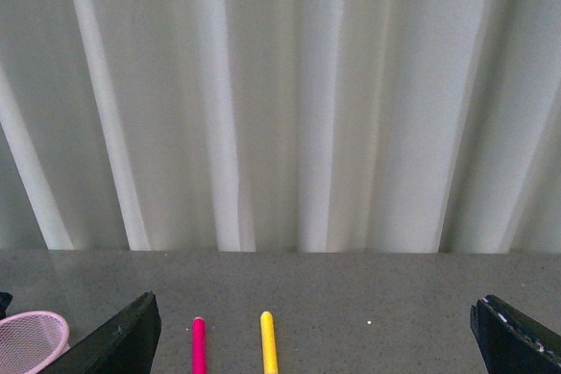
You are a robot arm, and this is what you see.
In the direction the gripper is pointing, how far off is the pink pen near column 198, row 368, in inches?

Roughly 8.3 in.

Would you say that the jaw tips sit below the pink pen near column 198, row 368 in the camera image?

No.

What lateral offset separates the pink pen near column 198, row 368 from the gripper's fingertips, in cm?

About 9.9 cm left.

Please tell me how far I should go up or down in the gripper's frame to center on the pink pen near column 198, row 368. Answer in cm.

It's 28.9 cm down.

